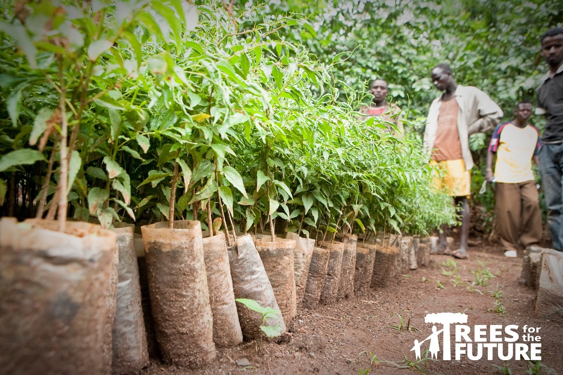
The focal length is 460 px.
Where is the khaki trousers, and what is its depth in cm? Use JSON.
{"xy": [518, 214], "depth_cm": 418.6}
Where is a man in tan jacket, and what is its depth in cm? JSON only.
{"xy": [455, 141], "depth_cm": 389.8}
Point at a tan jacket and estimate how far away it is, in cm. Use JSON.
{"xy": [468, 119], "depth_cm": 403.7}
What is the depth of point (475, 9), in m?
5.014
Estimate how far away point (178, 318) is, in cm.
141.9
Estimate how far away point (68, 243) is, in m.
1.121
